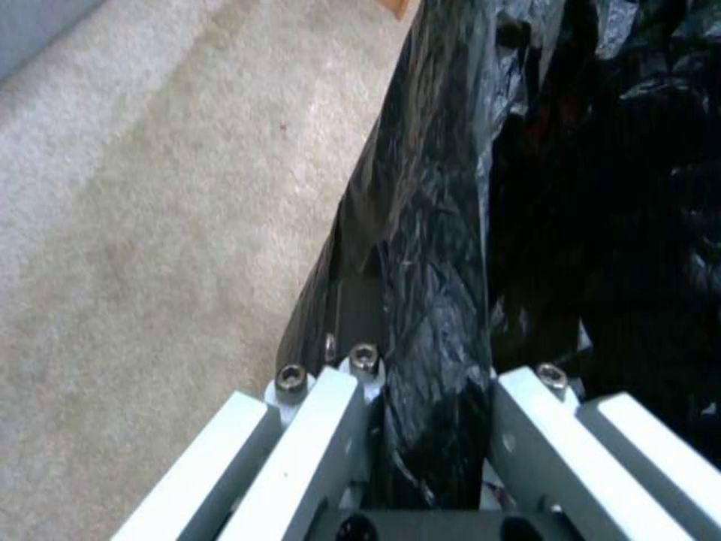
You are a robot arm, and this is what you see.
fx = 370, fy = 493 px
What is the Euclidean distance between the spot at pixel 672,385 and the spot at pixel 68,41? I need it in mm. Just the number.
676

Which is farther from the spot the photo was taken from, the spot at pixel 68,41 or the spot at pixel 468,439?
spot at pixel 68,41

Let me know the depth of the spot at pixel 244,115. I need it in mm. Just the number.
570

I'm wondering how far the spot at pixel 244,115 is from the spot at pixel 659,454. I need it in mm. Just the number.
593

